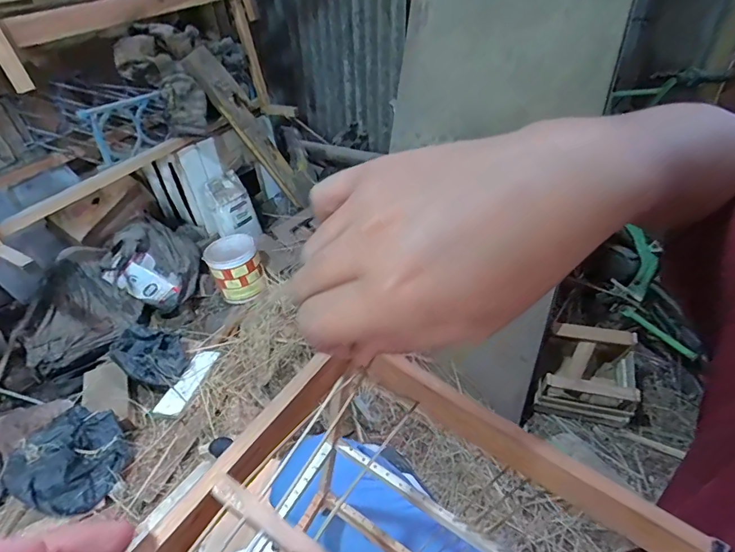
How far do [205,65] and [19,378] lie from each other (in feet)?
3.855

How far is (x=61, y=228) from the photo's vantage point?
1.488m

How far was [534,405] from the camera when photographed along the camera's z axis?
1094 mm

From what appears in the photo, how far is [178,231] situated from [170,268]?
271 millimetres

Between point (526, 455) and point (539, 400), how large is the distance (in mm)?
954

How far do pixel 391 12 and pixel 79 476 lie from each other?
5.992 ft

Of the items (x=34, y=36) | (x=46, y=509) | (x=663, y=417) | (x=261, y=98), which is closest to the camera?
(x=46, y=509)

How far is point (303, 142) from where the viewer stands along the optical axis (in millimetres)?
2059

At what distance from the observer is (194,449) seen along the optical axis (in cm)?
106.7

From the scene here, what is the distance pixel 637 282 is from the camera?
1.181 m

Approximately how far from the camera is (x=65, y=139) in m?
1.459

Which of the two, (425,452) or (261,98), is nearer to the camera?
(425,452)

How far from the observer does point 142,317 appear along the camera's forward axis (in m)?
1.392

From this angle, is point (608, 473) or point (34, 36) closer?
point (608, 473)

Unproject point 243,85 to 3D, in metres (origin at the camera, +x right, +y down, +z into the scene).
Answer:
(-0.488, -0.750, 1.650)

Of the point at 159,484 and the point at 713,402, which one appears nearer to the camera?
the point at 713,402

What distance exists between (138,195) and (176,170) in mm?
231

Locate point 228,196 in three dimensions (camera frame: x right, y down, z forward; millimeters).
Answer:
(-539, -307, 1622)

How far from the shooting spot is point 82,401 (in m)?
1.140

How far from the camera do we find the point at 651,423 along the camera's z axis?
3.521ft

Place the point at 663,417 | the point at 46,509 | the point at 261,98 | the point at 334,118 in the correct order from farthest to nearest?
the point at 334,118
the point at 261,98
the point at 663,417
the point at 46,509

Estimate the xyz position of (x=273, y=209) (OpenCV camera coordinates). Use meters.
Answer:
(-0.435, -0.305, 1.927)

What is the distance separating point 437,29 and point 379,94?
992 mm
